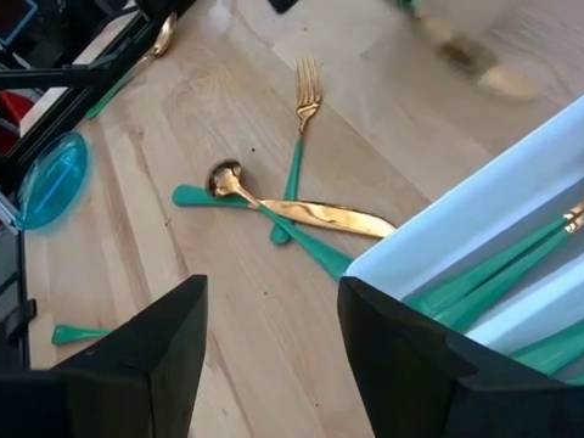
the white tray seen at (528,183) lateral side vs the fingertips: Right.
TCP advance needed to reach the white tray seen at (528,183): 10.7 cm.
